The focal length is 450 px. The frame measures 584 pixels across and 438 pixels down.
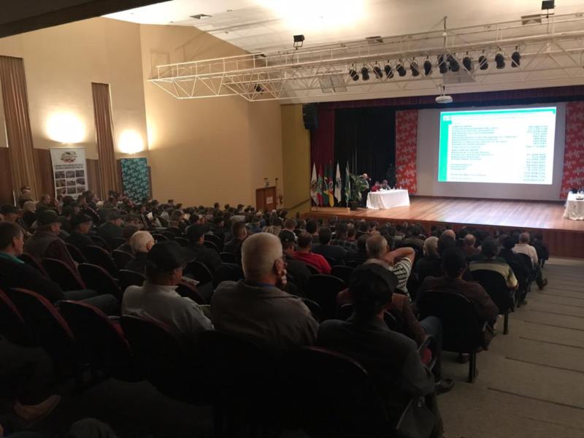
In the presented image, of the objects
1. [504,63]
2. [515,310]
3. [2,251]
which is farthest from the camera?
[504,63]

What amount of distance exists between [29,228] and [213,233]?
2273 millimetres

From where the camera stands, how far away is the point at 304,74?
541 inches

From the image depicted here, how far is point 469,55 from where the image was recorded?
11.8 meters

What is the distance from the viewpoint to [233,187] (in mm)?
14211

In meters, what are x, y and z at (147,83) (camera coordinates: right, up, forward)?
(-4.39, 4.10, 13.56)

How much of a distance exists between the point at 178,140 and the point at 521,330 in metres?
11.9

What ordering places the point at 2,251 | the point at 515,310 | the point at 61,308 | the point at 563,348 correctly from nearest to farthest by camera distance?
the point at 61,308 < the point at 2,251 < the point at 563,348 < the point at 515,310

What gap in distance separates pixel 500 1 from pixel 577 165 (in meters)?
7.62

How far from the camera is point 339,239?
6.28 meters

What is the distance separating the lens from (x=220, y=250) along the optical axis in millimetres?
5887

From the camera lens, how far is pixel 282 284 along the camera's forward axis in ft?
7.55

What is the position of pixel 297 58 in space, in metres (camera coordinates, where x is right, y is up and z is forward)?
(0.15, 4.29, 11.93)

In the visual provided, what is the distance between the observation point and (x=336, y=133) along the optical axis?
16.0 meters

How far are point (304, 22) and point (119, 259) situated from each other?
8.34 m

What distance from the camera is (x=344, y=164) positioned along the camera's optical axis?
53.1 feet

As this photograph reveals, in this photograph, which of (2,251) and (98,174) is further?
(98,174)

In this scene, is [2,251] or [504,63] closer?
[2,251]

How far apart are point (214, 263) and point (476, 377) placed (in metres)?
2.52

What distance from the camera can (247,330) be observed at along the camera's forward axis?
2129mm

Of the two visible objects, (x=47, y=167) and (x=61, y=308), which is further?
(x=47, y=167)

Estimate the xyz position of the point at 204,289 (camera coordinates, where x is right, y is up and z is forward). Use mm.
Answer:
(-787, -631, 4008)

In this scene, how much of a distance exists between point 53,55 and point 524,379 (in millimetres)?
12231
